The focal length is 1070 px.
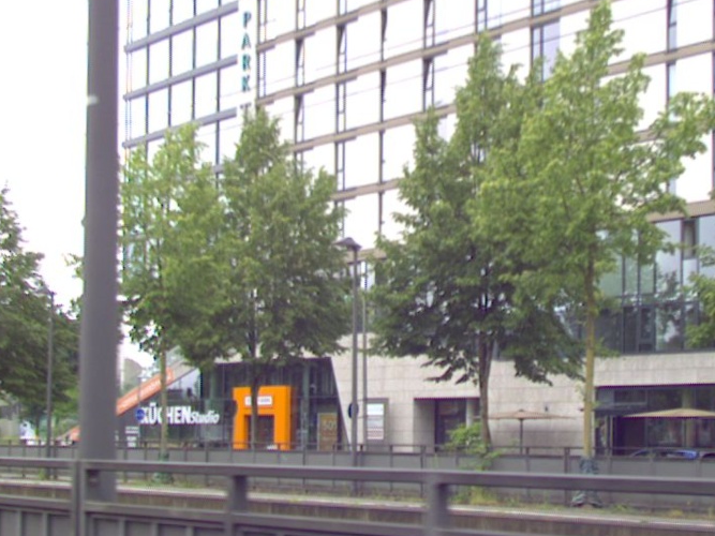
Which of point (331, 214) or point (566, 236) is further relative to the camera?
point (331, 214)

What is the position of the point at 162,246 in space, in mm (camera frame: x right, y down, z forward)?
(-3930, -403, 21792)

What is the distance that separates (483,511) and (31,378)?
3925cm

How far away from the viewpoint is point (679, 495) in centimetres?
1487

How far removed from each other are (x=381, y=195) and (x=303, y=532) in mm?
38090

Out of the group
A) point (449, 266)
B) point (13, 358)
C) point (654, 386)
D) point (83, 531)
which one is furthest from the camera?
point (13, 358)

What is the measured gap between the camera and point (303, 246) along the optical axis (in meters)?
35.6

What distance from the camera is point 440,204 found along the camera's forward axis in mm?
28962

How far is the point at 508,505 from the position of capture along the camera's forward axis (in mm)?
16011

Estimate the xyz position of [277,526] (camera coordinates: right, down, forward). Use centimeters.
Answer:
(-120, 372, 1551)

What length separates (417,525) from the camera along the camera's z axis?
14109mm

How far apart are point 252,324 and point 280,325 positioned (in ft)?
7.05

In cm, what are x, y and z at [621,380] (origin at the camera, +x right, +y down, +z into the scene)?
(1051, 434, 4233)

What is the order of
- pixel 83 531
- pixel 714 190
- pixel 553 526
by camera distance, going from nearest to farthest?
pixel 553 526
pixel 83 531
pixel 714 190

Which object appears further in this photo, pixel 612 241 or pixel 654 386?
pixel 654 386

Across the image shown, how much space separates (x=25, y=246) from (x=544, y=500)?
40960 mm

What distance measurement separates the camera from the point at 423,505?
15.1m

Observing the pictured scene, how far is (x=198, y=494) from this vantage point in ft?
61.6

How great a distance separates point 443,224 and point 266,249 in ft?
27.2

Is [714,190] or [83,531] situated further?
[714,190]

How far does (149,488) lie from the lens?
69.5 feet

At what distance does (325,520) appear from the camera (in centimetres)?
1523

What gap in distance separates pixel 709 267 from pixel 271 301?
14.5 m
